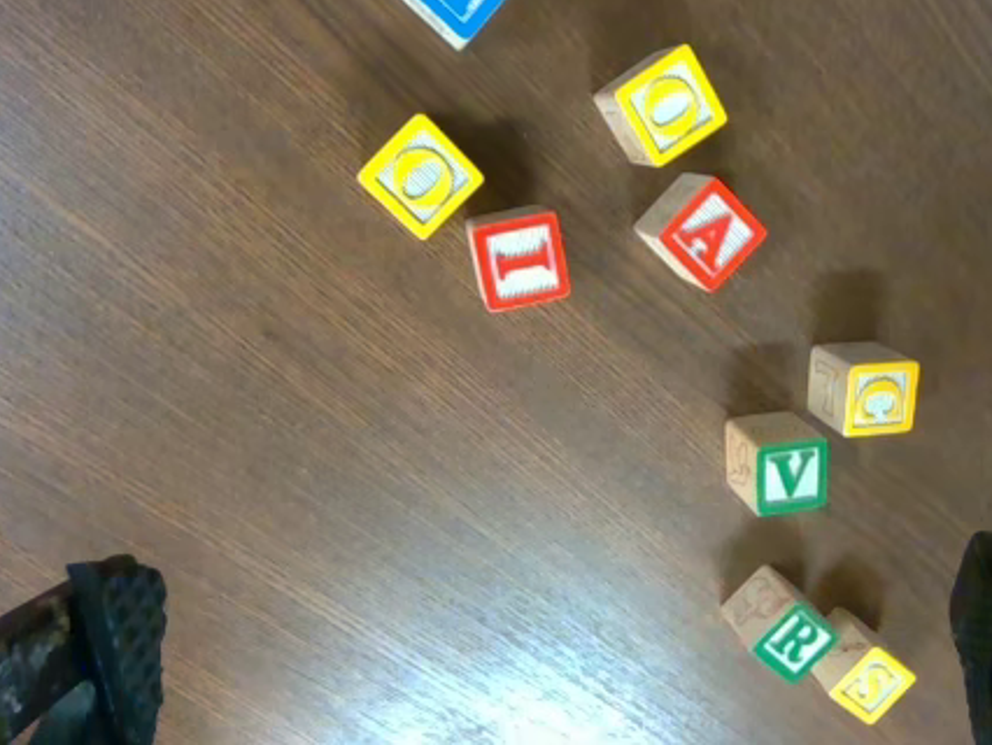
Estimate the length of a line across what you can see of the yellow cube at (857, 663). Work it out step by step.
Real size: about 3.0 cm
Endpoints: (830, 691), (879, 642)
Apparent size = sqrt((879 - 830)^2 + (691 - 642)^2) = 69 px
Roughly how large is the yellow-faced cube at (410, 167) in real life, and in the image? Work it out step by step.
Real size: about 3.1 cm
Endpoints: (387, 143), (454, 211)
Apparent size = sqrt((454 - 387)^2 + (211 - 143)^2) = 95 px
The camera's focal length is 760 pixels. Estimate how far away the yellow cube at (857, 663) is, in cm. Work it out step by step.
Depth = focal length * real size / apparent size = 760 * 3.0 / 69 = 33.0 cm
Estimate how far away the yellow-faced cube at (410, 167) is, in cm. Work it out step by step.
Depth = focal length * real size / apparent size = 760 * 3.1 / 95 = 24.8 cm
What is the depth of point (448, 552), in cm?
31.7
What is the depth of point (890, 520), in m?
0.348
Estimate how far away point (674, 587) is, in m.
0.338
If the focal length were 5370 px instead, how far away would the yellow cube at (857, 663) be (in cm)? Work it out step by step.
Depth = focal length * real size / apparent size = 5370 * 3.0 / 69 = 233.5 cm
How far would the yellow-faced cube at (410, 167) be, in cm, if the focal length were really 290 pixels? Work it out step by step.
Depth = focal length * real size / apparent size = 290 * 3.1 / 95 = 9.5 cm
